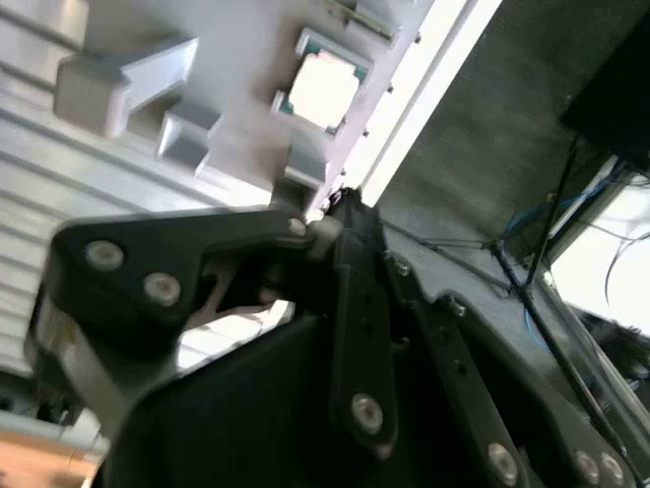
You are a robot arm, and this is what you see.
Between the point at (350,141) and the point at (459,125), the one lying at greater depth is the point at (459,125).
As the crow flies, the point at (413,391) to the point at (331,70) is two hundred fifty-seven millimetres.
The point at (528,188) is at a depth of one thousand two hundred seventy-nine millimetres.
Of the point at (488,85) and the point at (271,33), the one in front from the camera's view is the point at (271,33).
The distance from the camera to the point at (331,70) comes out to two hundred eighty-nine millimetres.
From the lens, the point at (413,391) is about eighty-four millimetres away.
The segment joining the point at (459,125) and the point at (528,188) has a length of three hundred twenty-seven millimetres.
